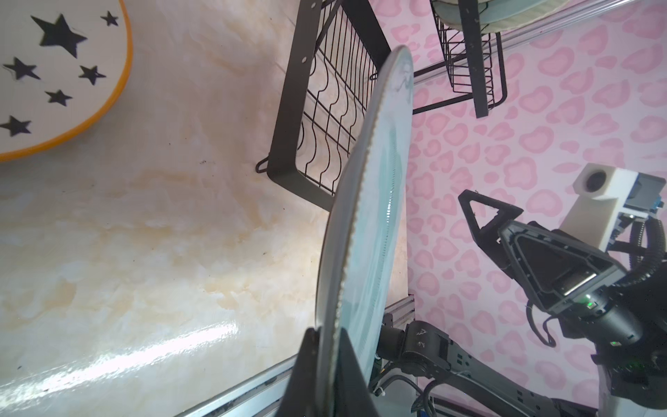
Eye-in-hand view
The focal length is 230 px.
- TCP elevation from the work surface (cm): 19.6
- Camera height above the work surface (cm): 25.7
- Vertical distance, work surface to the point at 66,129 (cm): 2.0
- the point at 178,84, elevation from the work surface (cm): 0.0
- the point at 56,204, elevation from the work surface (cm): 0.0
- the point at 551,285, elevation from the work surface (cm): 28.7
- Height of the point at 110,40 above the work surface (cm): 1.8
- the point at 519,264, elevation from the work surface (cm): 26.6
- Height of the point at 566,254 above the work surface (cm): 29.8
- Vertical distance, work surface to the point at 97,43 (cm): 1.5
